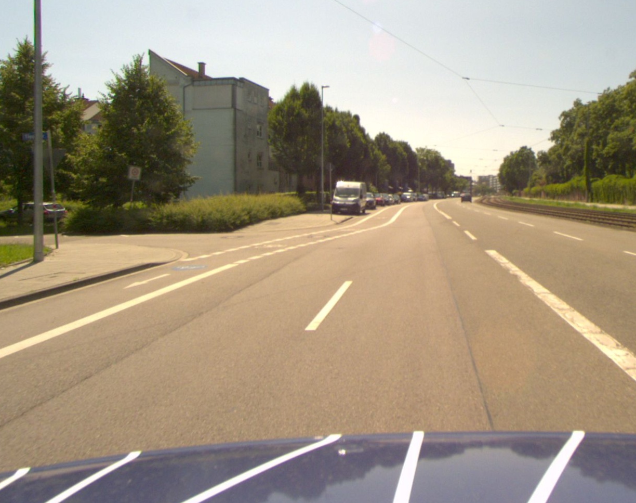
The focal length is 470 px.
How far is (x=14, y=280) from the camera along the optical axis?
34.9 feet

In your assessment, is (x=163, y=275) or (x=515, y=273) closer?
(x=515, y=273)

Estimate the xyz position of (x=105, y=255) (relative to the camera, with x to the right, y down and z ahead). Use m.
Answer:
(-5.74, 0.00, 15.16)

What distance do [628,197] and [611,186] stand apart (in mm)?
4937

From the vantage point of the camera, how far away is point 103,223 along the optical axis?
78.2 ft

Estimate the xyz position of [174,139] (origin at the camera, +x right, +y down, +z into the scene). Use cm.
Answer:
(-710, -595, 2629)

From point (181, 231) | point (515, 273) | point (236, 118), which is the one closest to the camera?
point (515, 273)

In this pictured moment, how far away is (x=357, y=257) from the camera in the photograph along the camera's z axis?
12491mm

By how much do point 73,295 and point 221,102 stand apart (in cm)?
3406

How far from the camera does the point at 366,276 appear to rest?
960 cm

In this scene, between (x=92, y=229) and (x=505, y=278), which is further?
(x=92, y=229)

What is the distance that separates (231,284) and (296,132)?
96.8 ft

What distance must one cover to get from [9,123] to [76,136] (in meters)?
3.11

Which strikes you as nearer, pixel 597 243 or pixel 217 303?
pixel 217 303

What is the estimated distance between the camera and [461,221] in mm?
23414

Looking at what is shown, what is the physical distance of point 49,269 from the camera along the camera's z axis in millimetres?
12096

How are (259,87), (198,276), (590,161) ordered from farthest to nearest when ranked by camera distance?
(590,161) → (259,87) → (198,276)

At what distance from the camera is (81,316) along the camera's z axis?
7.98 m

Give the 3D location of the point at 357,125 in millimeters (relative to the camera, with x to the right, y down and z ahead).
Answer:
(4755, -14291, 52966)

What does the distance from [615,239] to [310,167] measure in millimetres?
27538

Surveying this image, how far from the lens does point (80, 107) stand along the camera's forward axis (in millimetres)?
31146

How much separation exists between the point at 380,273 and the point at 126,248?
10564 mm

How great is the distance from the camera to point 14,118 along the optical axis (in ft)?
95.2
